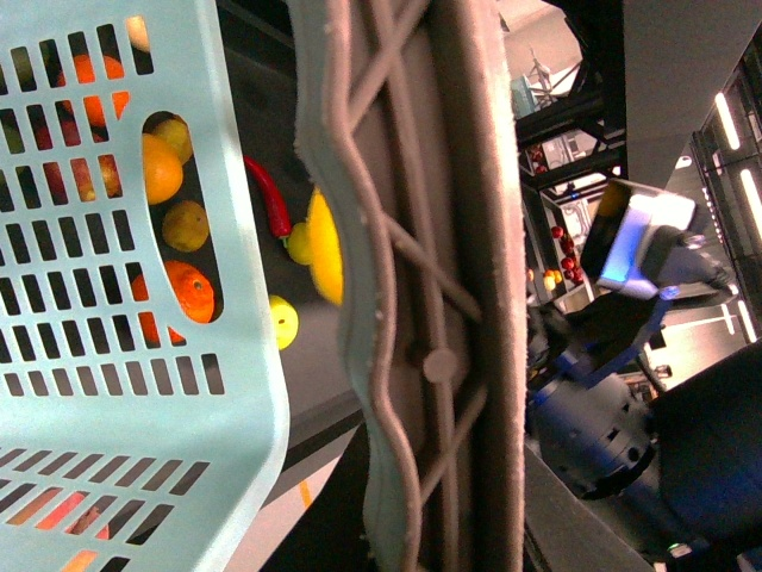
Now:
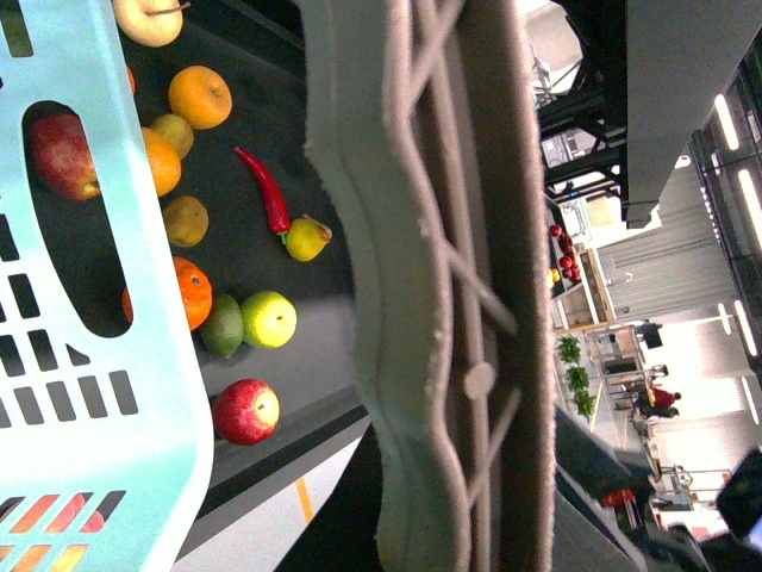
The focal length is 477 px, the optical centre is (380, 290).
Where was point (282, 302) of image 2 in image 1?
[284, 305]
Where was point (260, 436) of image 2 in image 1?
hidden
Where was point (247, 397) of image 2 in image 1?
hidden
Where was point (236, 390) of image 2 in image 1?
hidden
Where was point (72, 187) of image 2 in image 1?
hidden
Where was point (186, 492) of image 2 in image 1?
moved
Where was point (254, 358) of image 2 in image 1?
hidden
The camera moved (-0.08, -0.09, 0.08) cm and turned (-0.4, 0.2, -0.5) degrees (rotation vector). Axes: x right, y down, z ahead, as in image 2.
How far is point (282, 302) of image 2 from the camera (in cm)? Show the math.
Match in image 1: (284, 305)
Lens distortion: small
Without the rotation = (284, 305) rotated by (0.4, -0.2, 0.5) degrees = (282, 301)
Shift in y = 301 - 302 = -1 px, too small to triangulate
Depth by eye ≈ 63.1 cm
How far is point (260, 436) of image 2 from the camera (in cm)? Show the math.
Match in image 1: hidden, so can't triangulate
Depth by eye ≈ 55.3 cm
